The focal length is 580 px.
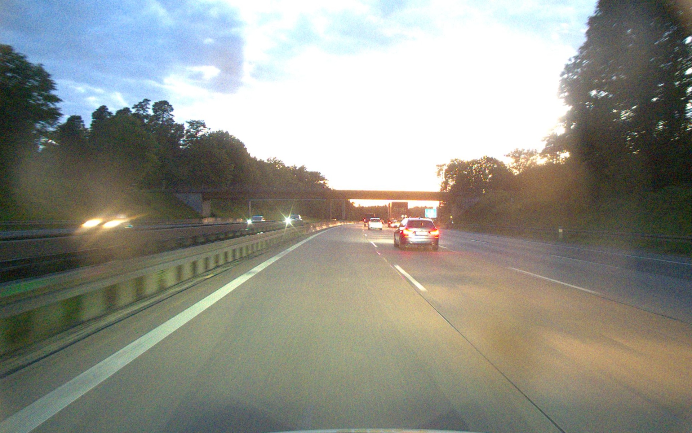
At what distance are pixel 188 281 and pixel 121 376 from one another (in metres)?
7.72

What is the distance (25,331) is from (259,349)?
291cm

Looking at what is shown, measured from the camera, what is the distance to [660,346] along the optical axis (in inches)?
275

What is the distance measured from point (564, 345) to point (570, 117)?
68.4 meters

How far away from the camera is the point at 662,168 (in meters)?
53.2

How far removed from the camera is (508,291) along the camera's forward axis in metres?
12.1

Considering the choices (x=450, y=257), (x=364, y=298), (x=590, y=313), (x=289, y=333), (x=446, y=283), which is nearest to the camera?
(x=289, y=333)

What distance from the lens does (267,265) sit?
1704cm

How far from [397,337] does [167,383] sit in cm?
303

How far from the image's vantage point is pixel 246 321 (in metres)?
8.14

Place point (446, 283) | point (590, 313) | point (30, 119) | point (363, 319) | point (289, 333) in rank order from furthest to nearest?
point (30, 119)
point (446, 283)
point (590, 313)
point (363, 319)
point (289, 333)

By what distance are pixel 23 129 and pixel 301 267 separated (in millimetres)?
53936

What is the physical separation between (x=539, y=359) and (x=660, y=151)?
61565mm

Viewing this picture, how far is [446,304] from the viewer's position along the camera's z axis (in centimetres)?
1006

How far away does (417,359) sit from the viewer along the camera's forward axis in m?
6.17

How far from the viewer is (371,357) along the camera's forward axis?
6238 millimetres

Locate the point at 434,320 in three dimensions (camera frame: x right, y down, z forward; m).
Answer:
(1.20, 1.49, 8.48)

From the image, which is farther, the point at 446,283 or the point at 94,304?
the point at 446,283

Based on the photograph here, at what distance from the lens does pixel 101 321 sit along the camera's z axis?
26.8 feet

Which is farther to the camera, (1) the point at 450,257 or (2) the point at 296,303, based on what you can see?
(1) the point at 450,257

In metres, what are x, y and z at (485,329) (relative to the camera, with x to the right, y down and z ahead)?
(1.80, 1.49, 7.83)

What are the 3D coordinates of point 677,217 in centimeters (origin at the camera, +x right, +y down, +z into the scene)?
(2035, 25, 3637)

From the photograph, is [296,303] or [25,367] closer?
[25,367]
